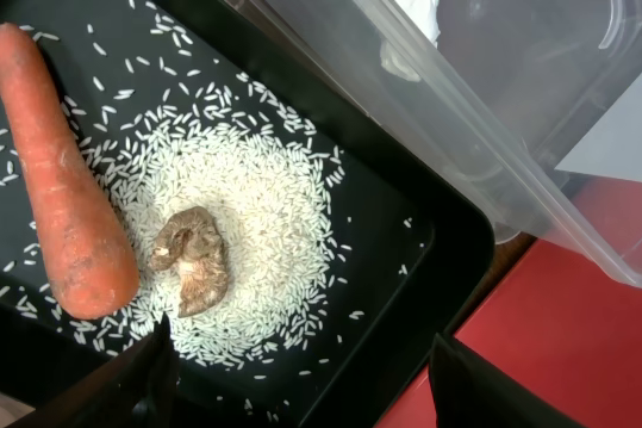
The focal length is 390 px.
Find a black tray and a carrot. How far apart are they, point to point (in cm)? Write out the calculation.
Black tray: at (5, 349), depth ≈ 17.3 cm
Carrot: at (89, 258), depth ≈ 16.0 cm
Difference across the image ≈ 6.3 cm
Depth difference = 17.3 - 16.0 = 1.3 cm
Distance = √(difference across the image² + depth difference²) = √(6.3² + 1.3²) = 6.4 cm
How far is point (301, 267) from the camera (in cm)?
21.5
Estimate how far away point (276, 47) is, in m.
0.159
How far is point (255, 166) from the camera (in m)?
0.201
